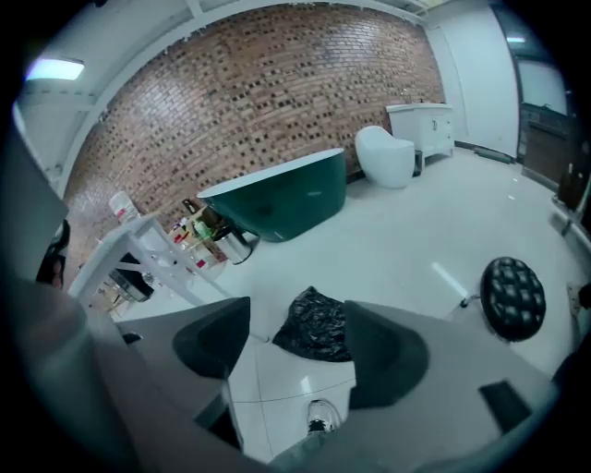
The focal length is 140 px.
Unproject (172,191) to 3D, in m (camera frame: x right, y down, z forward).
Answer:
(-1.367, -0.458, 1.171)

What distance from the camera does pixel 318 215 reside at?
1.126 m

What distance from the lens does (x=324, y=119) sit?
1.177 meters

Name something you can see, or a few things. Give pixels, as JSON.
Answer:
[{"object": "bag", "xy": [316, 322]}]

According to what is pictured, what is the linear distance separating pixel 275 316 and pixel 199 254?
966 millimetres

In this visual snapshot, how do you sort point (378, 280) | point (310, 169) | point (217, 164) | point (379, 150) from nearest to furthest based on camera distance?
point (378, 280) < point (310, 169) < point (379, 150) < point (217, 164)

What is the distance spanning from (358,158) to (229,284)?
5.769 ft

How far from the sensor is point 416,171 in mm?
1149

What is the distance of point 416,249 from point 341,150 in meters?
0.913

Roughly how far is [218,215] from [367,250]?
149.0 centimetres

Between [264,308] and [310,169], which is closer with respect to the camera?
[264,308]

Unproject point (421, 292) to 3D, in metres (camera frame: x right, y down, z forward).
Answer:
(0.572, 0.271, 0.485)

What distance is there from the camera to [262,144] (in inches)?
47.27

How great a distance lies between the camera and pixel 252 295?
33.94 inches

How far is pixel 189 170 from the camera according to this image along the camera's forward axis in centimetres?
113.0

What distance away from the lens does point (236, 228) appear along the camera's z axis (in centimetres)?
116.3

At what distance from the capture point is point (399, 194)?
107.7 centimetres
